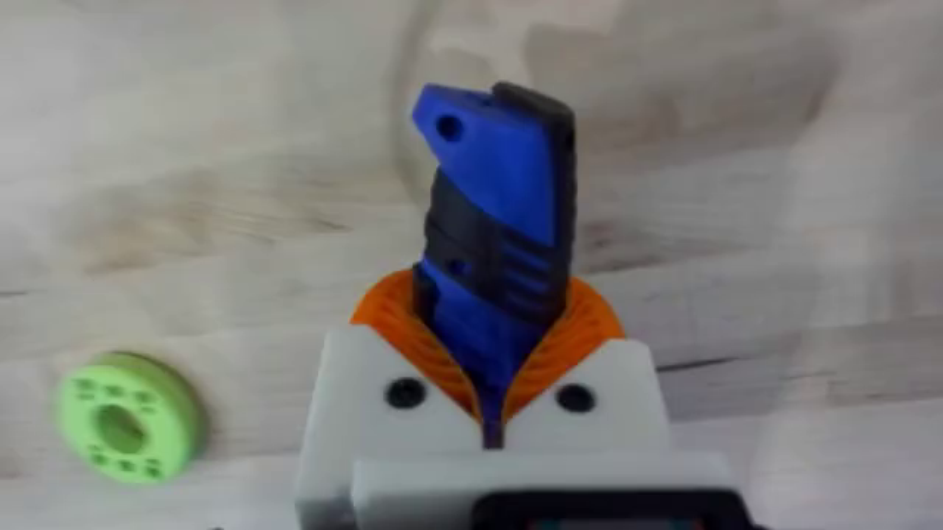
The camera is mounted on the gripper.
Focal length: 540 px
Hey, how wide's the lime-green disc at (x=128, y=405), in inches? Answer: Just about 3.5 inches.
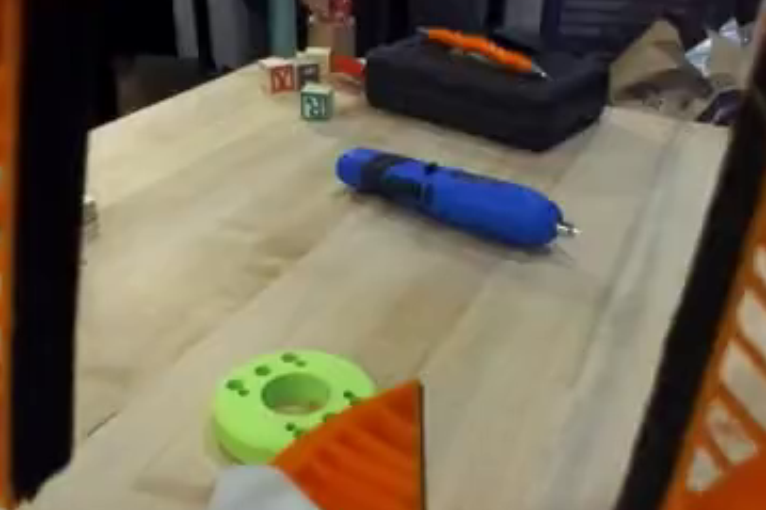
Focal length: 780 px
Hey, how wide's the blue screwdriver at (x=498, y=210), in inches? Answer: Just about 1.7 inches.
